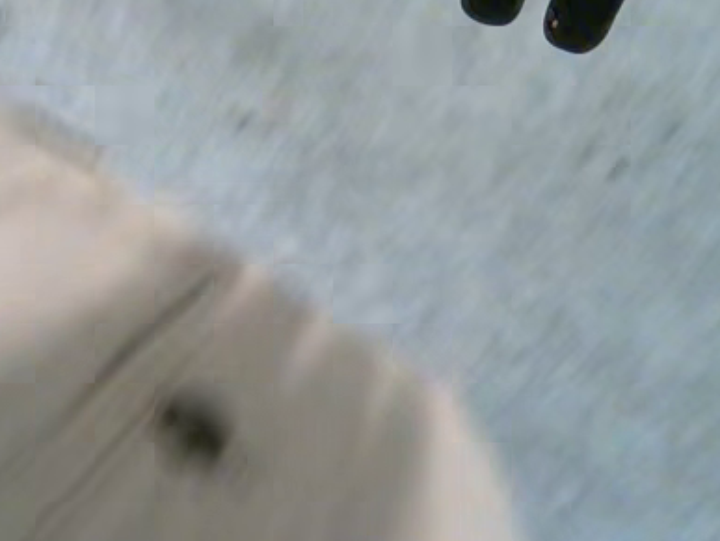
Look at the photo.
How far away from the viewer does point [663, 218] sit (inches)? Format: JSON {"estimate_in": 20.0}
How far away from the viewer does point [613, 430] sit (inches)? Format: JSON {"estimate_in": 21.7}
How far away from the viewer does point [294, 488] sit (inches)? Format: JSON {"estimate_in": 6.2}
